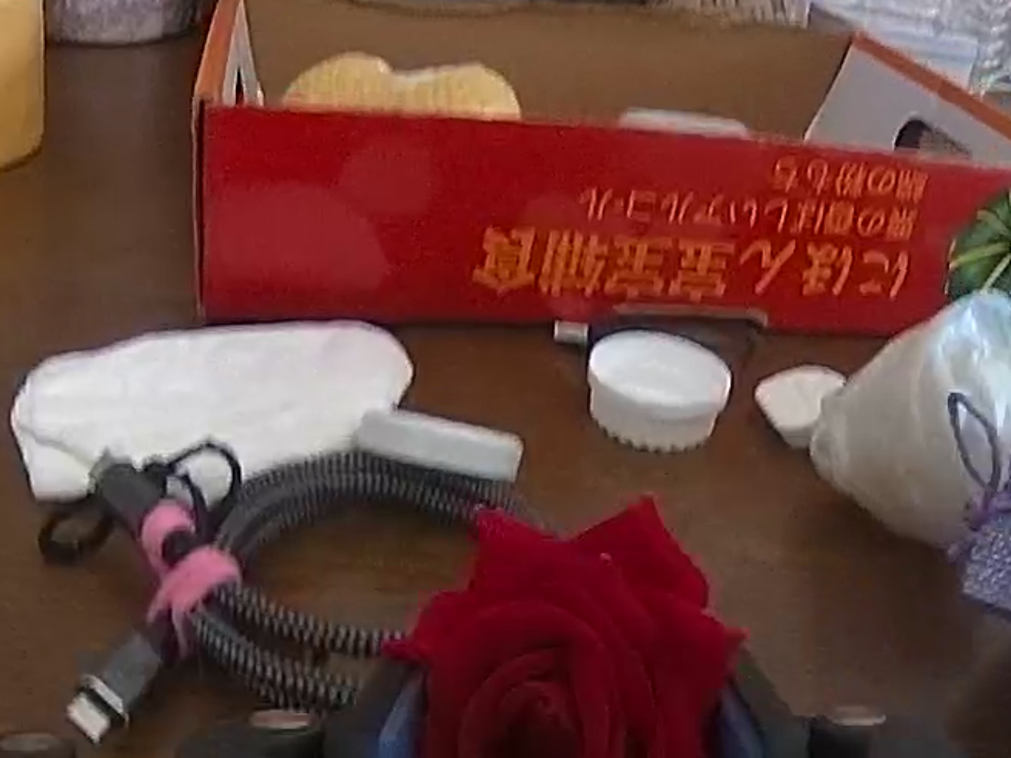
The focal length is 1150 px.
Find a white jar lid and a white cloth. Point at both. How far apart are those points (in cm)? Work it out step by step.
White jar lid: at (658, 390), depth ~ 32.4 cm
White cloth: at (265, 390), depth ~ 29.9 cm
Difference in the image plane ~ 10.6 cm
Depth difference = 32.4 - 29.9 = 2.5 cm
Total distance = sqrt(difference in the image plane**2 + depth difference**2) = sqrt(10.6**2 + 2.5**2) = 10.9 cm
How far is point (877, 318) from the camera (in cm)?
40.8
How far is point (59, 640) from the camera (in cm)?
22.6
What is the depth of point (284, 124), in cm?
32.1
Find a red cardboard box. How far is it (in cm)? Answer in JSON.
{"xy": [873, 194], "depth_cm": 37.8}
